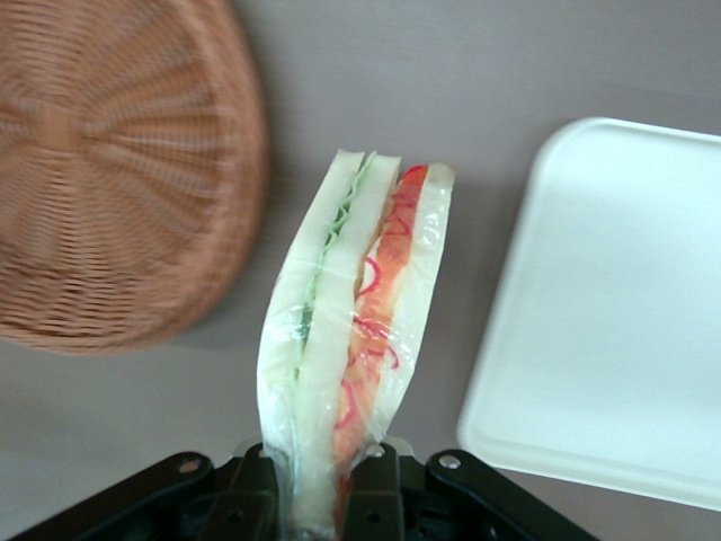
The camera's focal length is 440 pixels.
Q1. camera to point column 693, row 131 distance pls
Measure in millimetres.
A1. 257 mm

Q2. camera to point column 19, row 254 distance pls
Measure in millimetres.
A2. 322 mm

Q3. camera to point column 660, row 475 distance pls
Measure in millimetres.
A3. 344 mm

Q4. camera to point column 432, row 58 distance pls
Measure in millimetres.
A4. 259 mm

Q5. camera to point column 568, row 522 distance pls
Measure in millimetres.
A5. 90 mm

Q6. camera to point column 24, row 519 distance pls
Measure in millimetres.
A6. 453 mm

